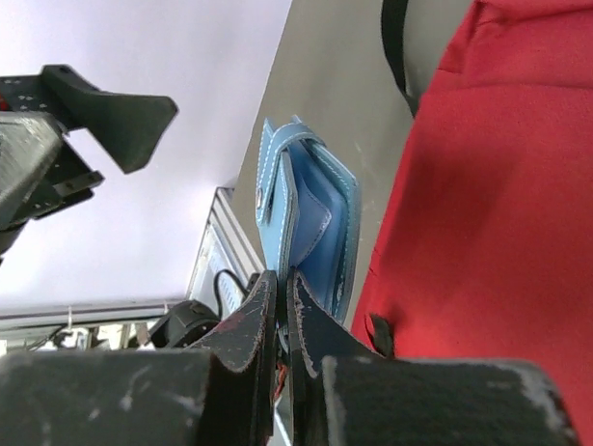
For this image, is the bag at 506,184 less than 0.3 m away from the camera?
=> Yes.
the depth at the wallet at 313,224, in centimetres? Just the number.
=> 14.3
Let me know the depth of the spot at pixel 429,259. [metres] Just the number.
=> 0.187
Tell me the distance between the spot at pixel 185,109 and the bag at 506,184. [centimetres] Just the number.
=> 51.5
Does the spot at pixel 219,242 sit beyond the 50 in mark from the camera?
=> No.
